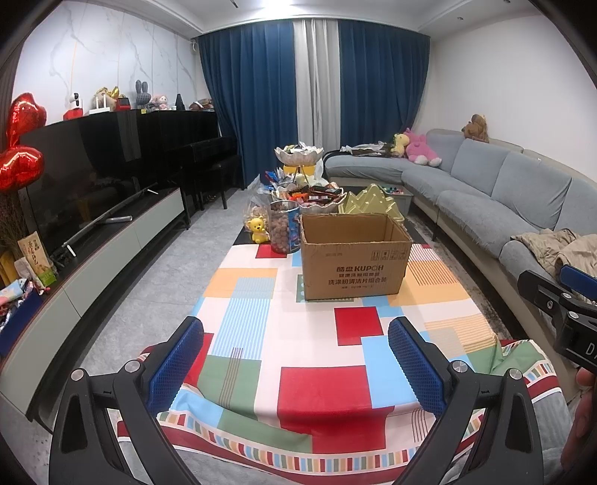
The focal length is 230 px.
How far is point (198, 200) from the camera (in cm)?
229.5
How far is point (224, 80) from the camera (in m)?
2.201
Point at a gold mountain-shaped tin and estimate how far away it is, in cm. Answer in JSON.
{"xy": [373, 203], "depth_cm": 65.9}
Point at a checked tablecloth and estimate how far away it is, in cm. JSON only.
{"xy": [283, 336], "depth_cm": 43.9}
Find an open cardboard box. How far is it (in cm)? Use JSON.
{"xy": [353, 257], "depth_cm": 45.6}
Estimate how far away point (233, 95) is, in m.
2.324
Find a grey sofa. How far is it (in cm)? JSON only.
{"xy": [485, 190], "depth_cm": 138.7}
